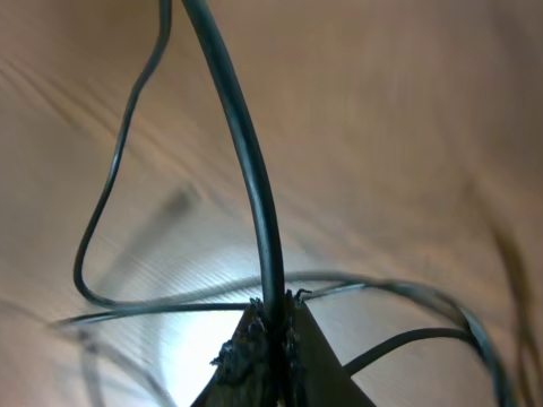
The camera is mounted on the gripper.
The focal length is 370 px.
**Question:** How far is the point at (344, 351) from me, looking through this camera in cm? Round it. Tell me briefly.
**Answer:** I'd say 28 cm.

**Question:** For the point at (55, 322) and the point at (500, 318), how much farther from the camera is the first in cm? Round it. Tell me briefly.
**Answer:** Looks like 10 cm.

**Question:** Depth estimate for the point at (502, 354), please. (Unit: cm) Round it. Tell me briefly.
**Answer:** Around 25 cm.

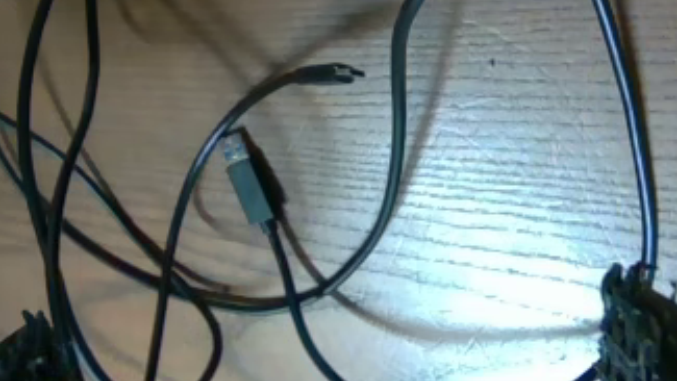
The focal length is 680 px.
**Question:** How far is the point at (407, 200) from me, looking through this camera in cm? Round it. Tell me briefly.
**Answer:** I'd say 27 cm.

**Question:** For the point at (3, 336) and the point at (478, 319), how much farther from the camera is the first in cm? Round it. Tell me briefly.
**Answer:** Looks like 13 cm.

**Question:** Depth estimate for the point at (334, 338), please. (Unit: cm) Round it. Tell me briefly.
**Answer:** Around 32 cm.

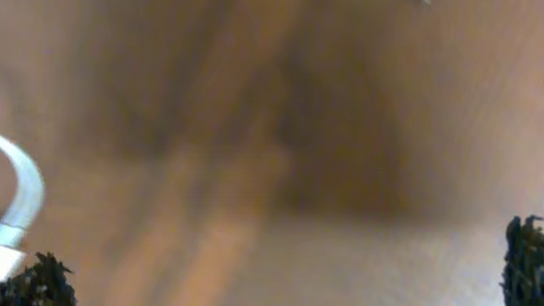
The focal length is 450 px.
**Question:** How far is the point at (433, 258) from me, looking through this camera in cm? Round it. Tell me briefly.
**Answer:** I'd say 14 cm.

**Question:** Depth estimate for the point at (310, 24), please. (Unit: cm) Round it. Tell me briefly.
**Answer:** Around 14 cm.

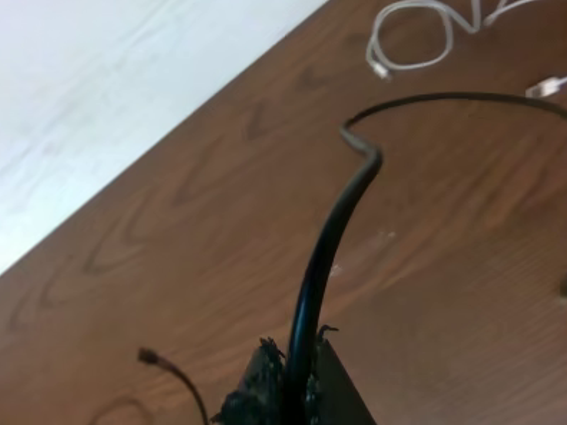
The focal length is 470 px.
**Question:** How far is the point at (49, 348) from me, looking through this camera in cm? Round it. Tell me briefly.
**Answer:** I'd say 71 cm.

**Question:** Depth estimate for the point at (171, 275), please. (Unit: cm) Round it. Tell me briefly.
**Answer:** Around 62 cm.

